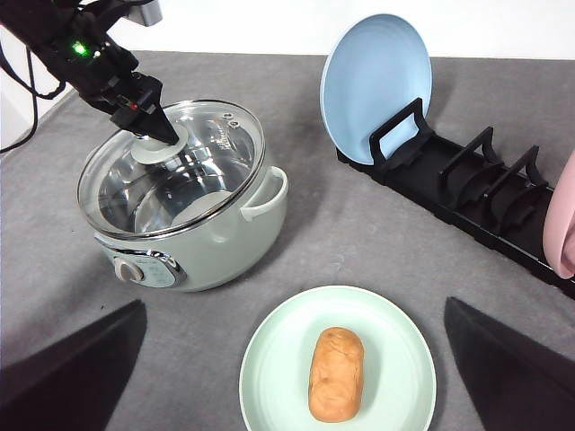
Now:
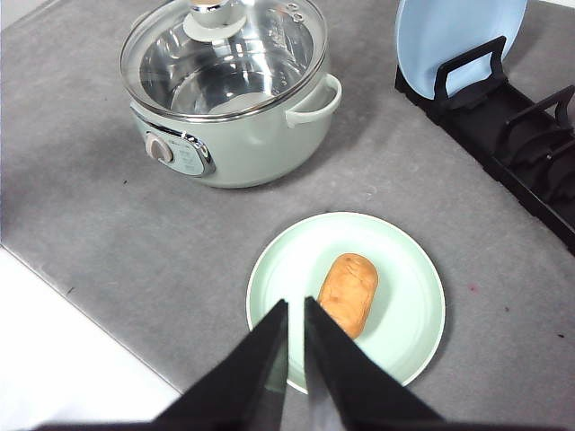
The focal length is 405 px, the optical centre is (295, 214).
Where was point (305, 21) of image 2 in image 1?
[242, 125]
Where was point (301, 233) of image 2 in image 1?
[281, 318]
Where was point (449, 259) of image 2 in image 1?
[426, 309]
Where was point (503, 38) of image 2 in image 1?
[419, 99]
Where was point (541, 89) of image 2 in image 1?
[467, 132]
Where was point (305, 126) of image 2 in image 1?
[262, 216]
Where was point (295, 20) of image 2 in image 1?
[232, 127]
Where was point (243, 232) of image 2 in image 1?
[225, 330]
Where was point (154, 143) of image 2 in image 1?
[123, 266]
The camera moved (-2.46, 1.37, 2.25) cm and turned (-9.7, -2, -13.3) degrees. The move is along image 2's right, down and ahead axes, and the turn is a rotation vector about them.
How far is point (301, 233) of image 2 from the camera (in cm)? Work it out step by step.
Match in image 1: (281, 318)
Lens distortion: small
Without the rotation = (281, 318) rotated by (9.7, 2, 13.3) degrees = (280, 244)
Parallax in x = 280 - 301 = -21 px
Pixels from centre = 280 - 295 = -15 px
Depth = (focal length * move right - pixels from centre * move ahead) / parallax = (405 * (-2.46) - (-15) * 2.25) / (-21) = (-996.3 - (-33.75)) / (-21) = -962.55 / (-21) = 45.8 cm
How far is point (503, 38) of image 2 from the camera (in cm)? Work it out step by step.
Match in image 1: (419, 99)
Lens distortion: small
Without the rotation = (419, 99) rotated by (9.7, 2, 13.3) degrees = (476, 56)
Parallax in x = 476 - 503 = -27 px
Pixels from centre = 476 - 295 = 181 px
Depth = (focal length * move right - pixels from centre * move ahead) / parallax = (405 * (-2.46) - 181 * 2.25) / (-27) = (-996.3 - 407.25) / (-27) = -1403.55 / (-27) = 52.0 cm
